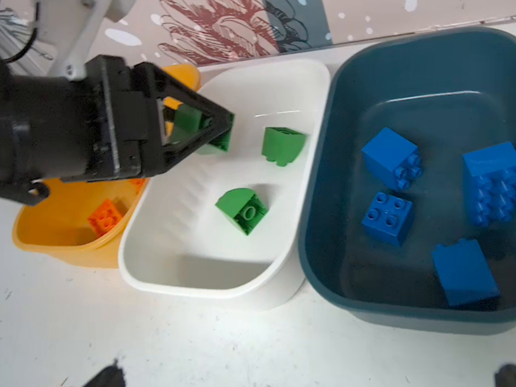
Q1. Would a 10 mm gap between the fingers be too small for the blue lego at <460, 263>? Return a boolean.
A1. true

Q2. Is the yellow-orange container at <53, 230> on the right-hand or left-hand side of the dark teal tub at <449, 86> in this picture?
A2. left

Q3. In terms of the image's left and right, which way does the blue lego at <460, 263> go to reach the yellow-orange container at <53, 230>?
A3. left

